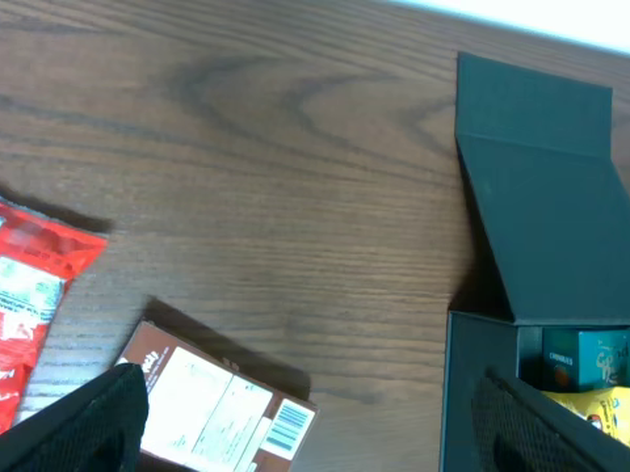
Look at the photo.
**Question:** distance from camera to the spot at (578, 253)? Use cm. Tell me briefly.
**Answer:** About 37.1 cm.

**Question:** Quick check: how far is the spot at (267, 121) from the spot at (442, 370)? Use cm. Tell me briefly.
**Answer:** It comes to 26.9 cm.

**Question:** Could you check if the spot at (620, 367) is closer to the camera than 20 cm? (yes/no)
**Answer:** No

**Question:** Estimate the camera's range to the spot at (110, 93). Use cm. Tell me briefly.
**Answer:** I'd say 30.2 cm.

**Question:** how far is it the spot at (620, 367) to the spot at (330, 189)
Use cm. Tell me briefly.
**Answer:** My estimate is 31.9 cm.

